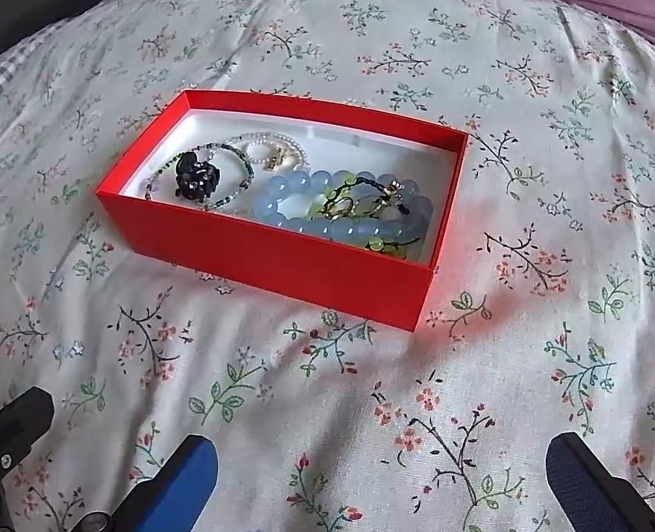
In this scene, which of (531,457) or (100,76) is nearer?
(531,457)

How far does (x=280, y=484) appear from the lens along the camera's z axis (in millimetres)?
157

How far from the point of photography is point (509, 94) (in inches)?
11.30

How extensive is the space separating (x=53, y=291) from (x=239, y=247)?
5.78 inches

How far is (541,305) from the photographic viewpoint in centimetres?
18.6

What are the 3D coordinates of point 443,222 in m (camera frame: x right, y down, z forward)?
(0.047, -0.018, 0.158)

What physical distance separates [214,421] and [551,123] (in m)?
0.310

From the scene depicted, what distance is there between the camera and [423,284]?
155mm

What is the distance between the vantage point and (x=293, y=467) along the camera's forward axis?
0.161 meters

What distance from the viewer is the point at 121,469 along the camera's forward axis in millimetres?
161

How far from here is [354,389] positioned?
6.86 inches

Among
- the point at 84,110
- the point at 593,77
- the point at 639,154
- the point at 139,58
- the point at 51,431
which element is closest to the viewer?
the point at 51,431

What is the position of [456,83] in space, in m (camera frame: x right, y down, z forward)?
(0.100, -0.156, 0.293)

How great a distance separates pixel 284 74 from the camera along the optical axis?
31.3cm

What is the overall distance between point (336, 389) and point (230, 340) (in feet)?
0.195

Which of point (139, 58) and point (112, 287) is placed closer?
point (112, 287)

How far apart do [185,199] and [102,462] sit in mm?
144
